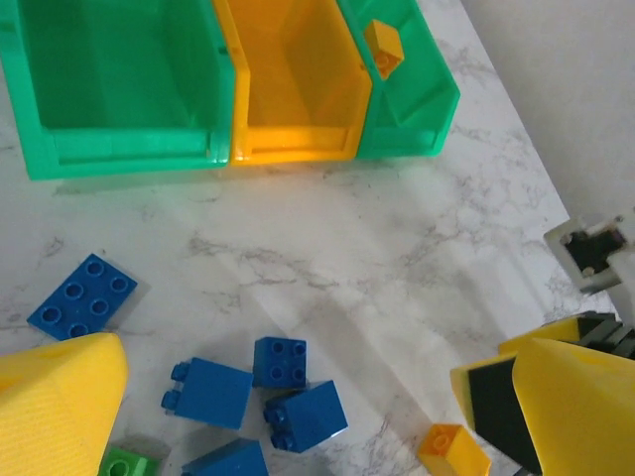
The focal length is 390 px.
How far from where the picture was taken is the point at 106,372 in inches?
3.48

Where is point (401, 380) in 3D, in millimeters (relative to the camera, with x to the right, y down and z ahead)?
(71, 120, 323)

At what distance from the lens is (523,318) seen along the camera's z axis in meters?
0.43

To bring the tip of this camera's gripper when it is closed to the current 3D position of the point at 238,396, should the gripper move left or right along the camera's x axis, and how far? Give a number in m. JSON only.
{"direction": "left", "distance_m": 0.046}

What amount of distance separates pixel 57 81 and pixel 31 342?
0.584 ft

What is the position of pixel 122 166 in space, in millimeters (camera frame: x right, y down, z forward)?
(-121, -44, 242)

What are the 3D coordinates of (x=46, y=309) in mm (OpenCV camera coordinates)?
(-141, 38, 201)

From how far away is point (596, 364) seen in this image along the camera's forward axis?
0.08m

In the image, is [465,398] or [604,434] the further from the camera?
[465,398]

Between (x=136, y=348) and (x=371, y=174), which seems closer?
(x=136, y=348)

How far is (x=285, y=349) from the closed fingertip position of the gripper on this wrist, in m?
0.17

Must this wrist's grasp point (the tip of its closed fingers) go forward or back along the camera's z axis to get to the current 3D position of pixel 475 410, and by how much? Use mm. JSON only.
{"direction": "forward", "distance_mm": 120}

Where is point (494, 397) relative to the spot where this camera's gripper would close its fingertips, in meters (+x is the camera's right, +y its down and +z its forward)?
(0.094, 0.056, 0.110)

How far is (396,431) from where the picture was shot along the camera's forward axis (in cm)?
30.3

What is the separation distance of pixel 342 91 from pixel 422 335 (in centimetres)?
22.8

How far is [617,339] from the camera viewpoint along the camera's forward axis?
0.20 m

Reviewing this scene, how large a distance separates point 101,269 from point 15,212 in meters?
0.07

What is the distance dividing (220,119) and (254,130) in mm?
27

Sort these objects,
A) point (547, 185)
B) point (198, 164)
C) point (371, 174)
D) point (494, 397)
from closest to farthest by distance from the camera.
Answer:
point (494, 397) → point (198, 164) → point (371, 174) → point (547, 185)

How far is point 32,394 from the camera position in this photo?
67 mm

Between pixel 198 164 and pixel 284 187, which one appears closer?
pixel 198 164

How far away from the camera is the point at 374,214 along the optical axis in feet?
1.24

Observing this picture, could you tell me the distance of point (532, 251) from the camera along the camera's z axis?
1.620 feet

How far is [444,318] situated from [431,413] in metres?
0.09

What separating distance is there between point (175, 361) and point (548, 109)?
26.21 inches

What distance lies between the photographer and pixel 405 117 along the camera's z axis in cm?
43.7

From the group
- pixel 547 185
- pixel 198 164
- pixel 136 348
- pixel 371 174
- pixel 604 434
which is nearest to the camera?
pixel 604 434
